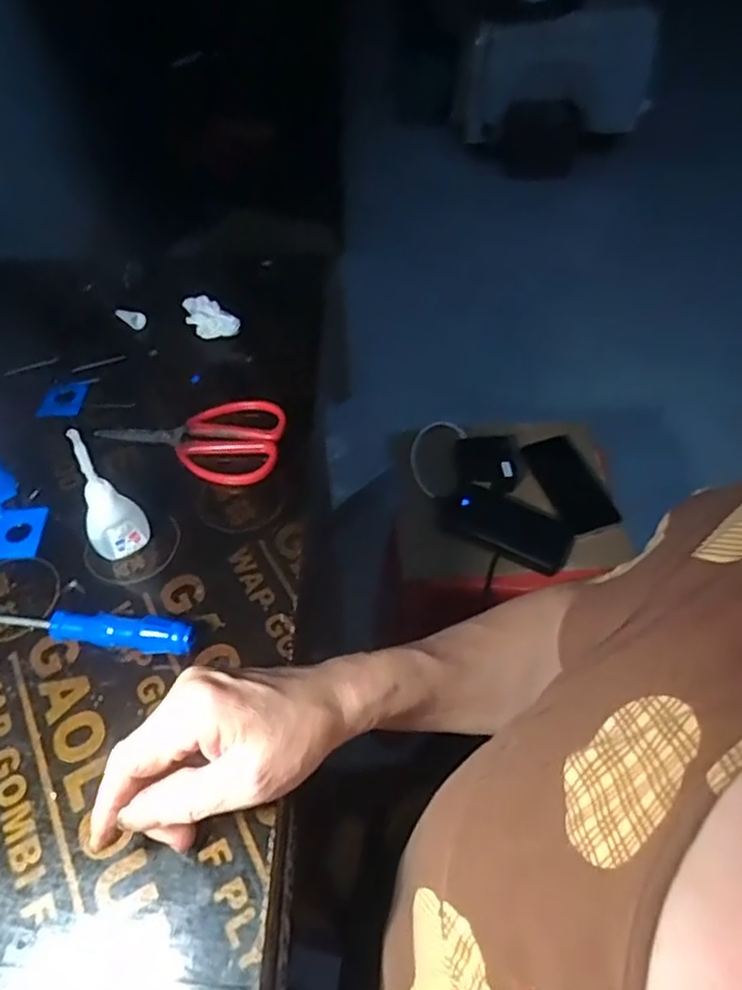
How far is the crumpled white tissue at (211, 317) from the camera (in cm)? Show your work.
Edges: (185, 298), (233, 337)
Physical size across the line of sight ≈ 5.5 cm
Size in pixels = √((233 − 185)² + (337 − 298)²) = 62 px
Focal length ≈ 650 px
Distance from the camera = focal length × physical size / size in pixels = 650 × 5.5 / 62 = 57.7 cm
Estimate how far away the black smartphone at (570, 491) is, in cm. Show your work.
Edges: (542, 439), (598, 530)
Physical size across the line of sight ≈ 14.8 cm
Size in pixels = √((598 − 542)² + (530 − 439)²) = 107 px
Distance from the camera = focal length × physical size / size in pixels = 650 × 14.8 / 107 = 89.9 cm
